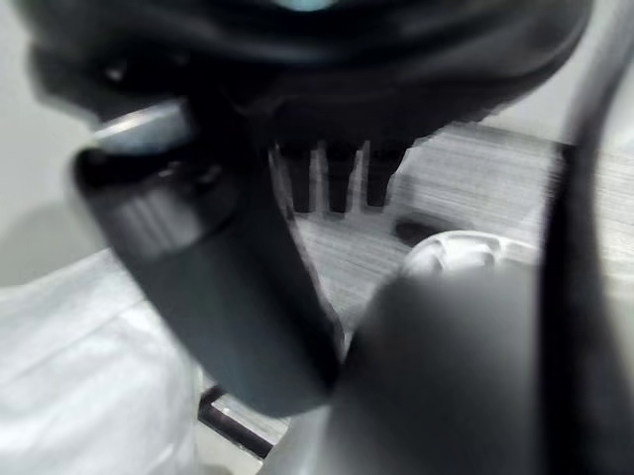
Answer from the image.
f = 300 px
The estimated depth of point (245, 236) from the camera is 0.063 m.
The segment joining point (217, 355) and point (245, 236) has a length of 0.035 m.
From the viewpoint of this photo, point (456, 431) is 0.097 m away.
The camera's distance to point (235, 362) comes out to 0.078 m.
From where the picture was taken, point (293, 368) is about 0.083 m away.
Point (217, 355) appears at a camera distance of 0.077 m.
From the lens, point (258, 220) is about 0.065 m away.
